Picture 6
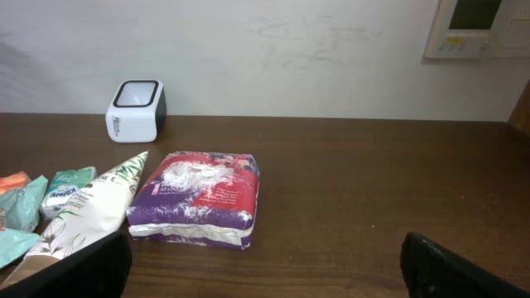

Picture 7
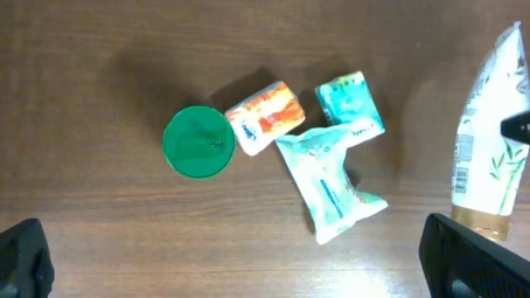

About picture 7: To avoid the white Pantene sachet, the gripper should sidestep left.
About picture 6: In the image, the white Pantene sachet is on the left.
